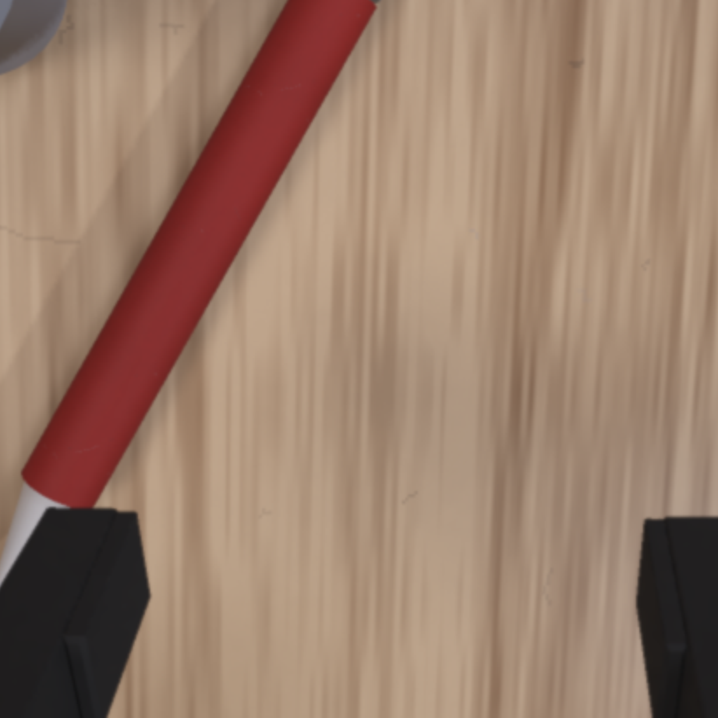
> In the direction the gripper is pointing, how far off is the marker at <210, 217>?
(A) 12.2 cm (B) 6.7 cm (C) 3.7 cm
(B) 6.7 cm
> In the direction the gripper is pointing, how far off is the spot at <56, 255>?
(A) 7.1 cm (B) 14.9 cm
(A) 7.1 cm
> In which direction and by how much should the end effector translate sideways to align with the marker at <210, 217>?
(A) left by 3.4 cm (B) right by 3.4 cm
(A) left by 3.4 cm
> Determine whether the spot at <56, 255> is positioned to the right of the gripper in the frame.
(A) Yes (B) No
(B) No
